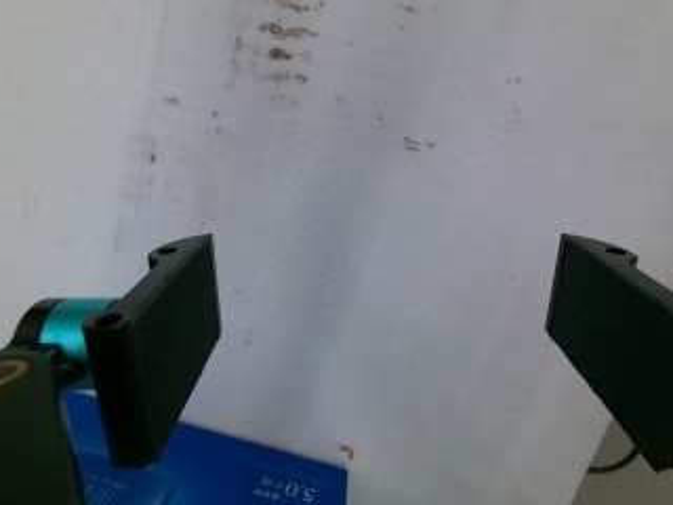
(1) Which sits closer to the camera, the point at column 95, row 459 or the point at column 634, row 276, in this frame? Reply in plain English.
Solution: The point at column 634, row 276, it seems.
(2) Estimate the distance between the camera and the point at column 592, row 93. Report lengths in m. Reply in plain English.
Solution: Its depth is about 0.226 metres.
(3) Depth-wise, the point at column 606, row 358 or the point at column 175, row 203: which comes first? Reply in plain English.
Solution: The point at column 606, row 358, I think.
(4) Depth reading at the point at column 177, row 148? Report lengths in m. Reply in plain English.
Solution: Its depth is about 0.245 metres.
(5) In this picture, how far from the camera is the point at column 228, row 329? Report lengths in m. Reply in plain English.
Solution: Around 0.269 metres.
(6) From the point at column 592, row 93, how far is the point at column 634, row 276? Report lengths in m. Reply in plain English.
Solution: approx 0.184 metres
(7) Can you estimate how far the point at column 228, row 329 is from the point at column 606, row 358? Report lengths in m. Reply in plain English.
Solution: My estimate is 0.218 metres.
